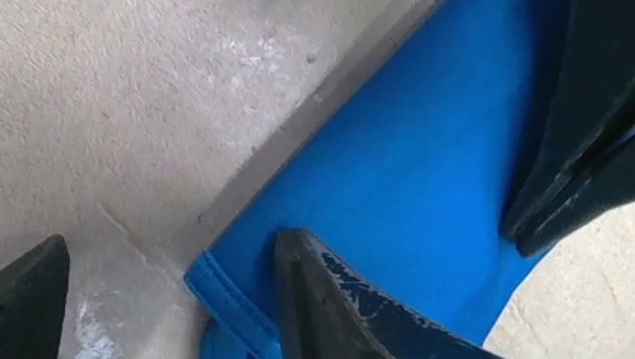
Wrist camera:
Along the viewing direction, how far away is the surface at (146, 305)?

16.0 centimetres.

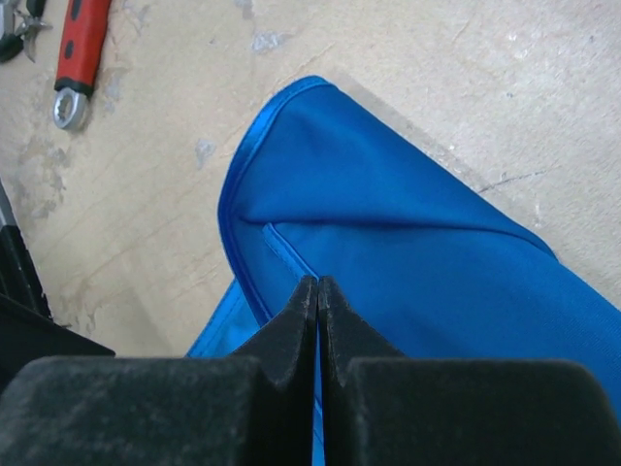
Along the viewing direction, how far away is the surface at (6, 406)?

3.2 centimetres.

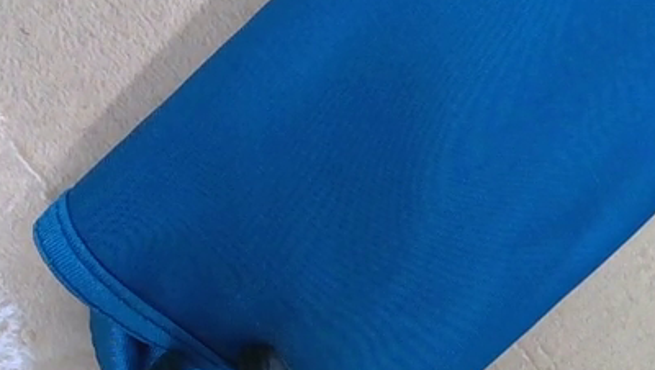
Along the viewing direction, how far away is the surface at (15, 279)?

13.8 centimetres.

